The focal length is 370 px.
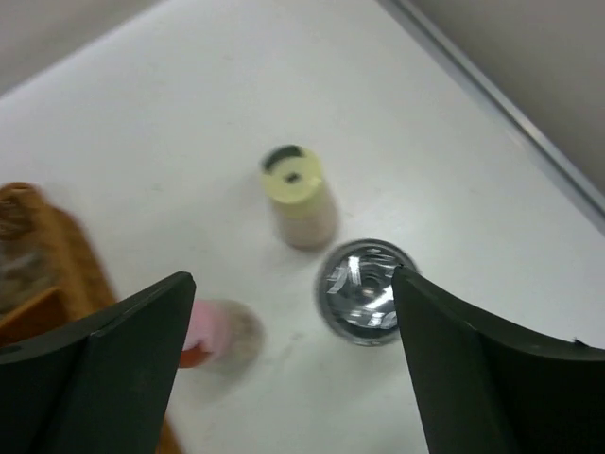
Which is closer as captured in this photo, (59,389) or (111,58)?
(59,389)

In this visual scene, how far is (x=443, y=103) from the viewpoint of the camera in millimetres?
392

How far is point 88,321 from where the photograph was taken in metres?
0.094

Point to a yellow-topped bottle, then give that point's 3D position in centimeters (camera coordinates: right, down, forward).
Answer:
[298,194], at (-0.4, -2.6, 26.6)

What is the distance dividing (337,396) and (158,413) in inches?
9.35

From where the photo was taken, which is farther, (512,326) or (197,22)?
(197,22)

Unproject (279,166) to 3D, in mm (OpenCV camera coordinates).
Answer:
(-18, -47, 274)

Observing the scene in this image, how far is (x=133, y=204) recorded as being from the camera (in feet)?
1.324

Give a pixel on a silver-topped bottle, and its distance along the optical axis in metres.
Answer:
(364,291), 0.214 metres

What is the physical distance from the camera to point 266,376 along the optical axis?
334 mm

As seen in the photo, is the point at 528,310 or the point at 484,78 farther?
the point at 484,78

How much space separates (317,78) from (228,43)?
12.6 cm

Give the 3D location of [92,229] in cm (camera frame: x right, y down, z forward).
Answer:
(-23.0, -0.1, 40.1)

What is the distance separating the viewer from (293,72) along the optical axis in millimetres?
428

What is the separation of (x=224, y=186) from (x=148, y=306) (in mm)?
298

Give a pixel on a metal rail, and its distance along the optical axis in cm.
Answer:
(501, 104), 38.9 cm

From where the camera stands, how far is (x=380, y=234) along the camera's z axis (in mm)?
359

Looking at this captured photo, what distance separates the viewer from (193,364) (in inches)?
9.78

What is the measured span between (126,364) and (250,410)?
0.264 m

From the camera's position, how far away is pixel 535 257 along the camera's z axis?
1.096ft
